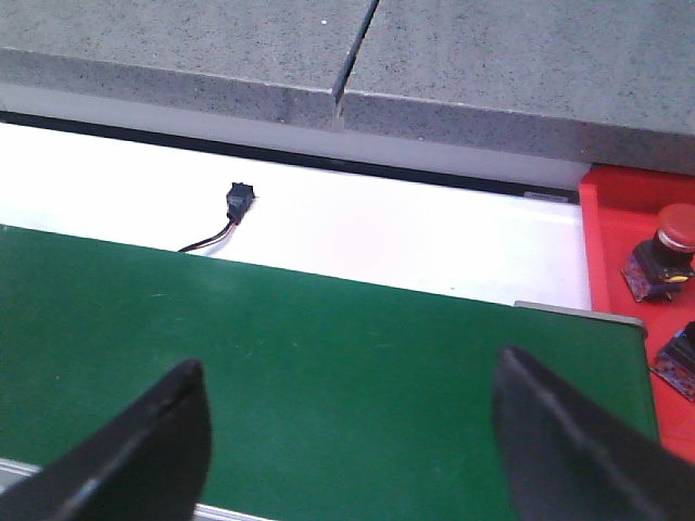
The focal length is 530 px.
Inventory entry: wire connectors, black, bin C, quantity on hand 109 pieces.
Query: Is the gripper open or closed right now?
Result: The gripper is open, with a wide gap between its fingers.
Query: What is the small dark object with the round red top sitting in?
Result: A red tray
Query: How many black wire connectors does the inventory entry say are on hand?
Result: The entry lists 109 pieces on hand.
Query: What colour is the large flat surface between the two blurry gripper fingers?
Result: It is dark green.
Query: how far past the surface at (250, 287) is the surface at (235, 127), depth-wise
Result: The surface at (235, 127) sits 16.9 centimeters further back.
